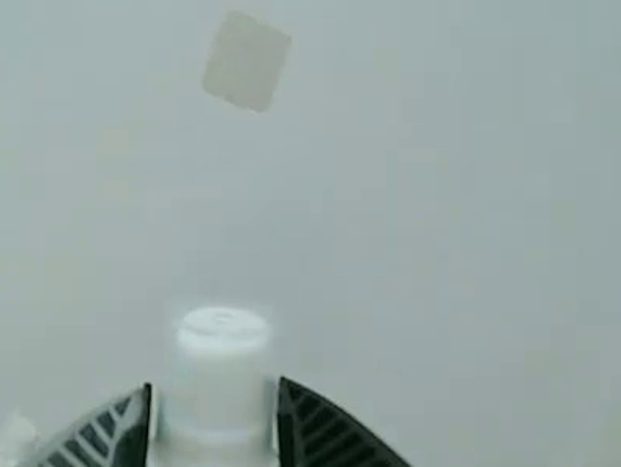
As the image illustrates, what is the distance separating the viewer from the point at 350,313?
0.657 m

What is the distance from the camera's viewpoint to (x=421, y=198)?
66.7cm

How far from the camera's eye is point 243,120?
566mm

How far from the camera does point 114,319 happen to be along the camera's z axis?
54.8 cm

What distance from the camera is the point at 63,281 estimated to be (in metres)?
0.523

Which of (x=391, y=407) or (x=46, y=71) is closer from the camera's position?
(x=46, y=71)

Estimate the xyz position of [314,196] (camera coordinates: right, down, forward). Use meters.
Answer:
(0.003, -0.031, 0.612)

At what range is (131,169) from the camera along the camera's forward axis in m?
0.531

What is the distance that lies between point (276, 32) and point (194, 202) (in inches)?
5.76

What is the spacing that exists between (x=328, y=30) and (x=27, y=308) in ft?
1.050

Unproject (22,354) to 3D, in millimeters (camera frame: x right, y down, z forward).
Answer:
(-217, 91, 518)

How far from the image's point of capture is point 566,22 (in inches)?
27.41

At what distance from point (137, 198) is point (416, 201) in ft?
0.858

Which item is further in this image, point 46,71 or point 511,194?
point 511,194

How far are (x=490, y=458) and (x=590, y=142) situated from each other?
348 millimetres

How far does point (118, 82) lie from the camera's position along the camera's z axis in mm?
514

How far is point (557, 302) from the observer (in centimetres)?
78.4

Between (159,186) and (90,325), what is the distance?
12.1cm

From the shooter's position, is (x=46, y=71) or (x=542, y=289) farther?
(x=542, y=289)

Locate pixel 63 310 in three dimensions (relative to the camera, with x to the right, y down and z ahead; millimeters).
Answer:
(-188, 58, 527)

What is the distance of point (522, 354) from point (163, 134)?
1.515 feet
